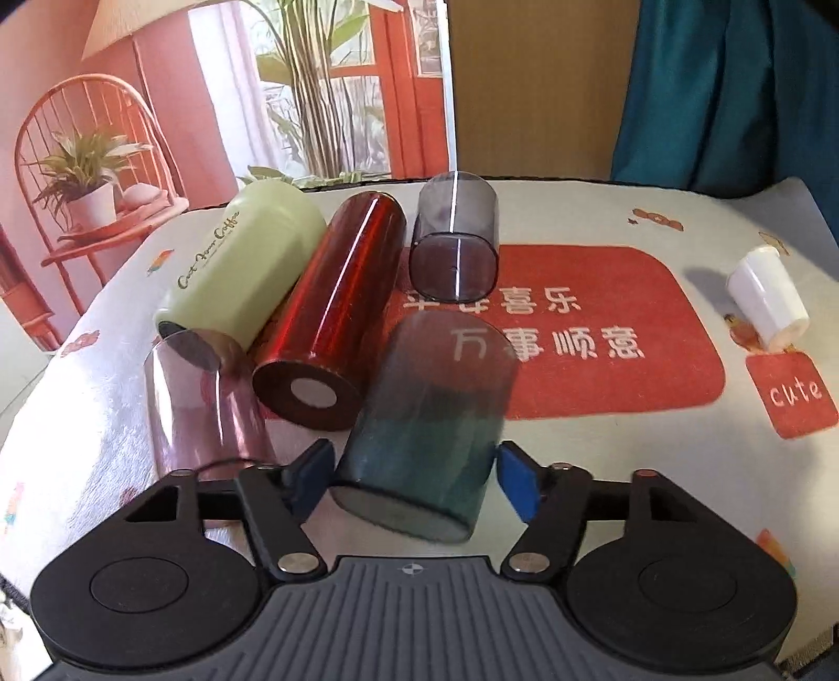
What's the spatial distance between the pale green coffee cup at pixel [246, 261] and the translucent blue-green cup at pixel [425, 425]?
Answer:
0.173 metres
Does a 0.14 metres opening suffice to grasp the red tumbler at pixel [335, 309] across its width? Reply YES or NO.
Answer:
YES
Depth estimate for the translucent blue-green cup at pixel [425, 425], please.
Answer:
0.130 metres
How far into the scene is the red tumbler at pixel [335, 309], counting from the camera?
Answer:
0.208 metres
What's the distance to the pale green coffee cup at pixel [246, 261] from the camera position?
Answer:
0.232 metres
